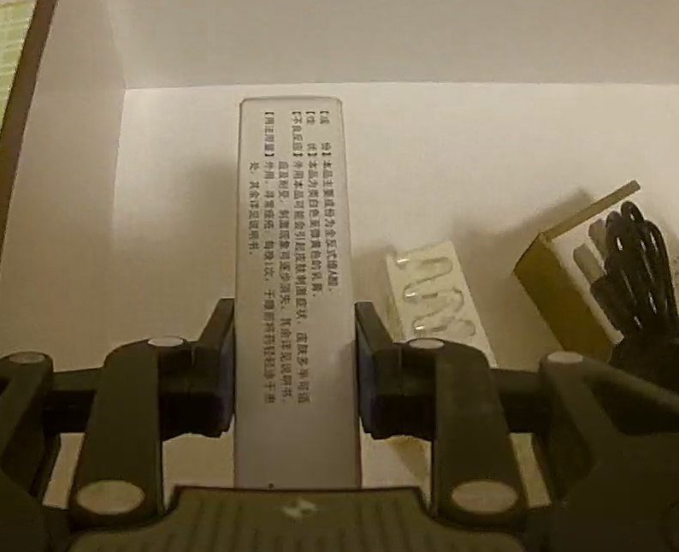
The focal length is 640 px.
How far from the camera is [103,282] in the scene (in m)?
0.248

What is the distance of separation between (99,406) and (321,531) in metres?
0.039

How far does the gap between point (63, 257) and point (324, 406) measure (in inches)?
4.41

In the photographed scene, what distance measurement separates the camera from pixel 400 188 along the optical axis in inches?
11.24

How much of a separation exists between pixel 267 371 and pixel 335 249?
1.19 inches

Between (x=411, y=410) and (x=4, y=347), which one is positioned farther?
(x=4, y=347)

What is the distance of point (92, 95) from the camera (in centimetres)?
22.9

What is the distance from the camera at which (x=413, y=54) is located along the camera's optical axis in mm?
290

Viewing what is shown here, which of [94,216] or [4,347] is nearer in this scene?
[4,347]

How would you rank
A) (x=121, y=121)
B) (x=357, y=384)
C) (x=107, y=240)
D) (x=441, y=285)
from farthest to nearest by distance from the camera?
(x=121, y=121)
(x=107, y=240)
(x=441, y=285)
(x=357, y=384)

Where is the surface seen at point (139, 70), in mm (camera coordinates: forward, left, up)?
(280, 95, 96)

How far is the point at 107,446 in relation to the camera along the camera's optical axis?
7.4cm

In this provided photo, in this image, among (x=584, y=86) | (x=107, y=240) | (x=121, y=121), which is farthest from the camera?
(x=584, y=86)

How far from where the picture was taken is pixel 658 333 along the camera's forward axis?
169mm

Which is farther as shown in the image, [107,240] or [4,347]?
[107,240]

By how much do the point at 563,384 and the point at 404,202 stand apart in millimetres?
199

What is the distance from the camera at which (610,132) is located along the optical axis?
31.3 cm

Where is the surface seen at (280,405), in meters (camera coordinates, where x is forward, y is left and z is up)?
(0.127, 0.012, -0.026)

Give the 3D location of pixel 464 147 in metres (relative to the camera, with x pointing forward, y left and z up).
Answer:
(0.299, -0.061, 0.061)

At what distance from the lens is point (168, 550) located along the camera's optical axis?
0.187 feet

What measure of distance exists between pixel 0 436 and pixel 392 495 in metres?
0.048

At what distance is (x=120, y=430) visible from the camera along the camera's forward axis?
7.8 cm

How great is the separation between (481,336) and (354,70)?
0.151 m
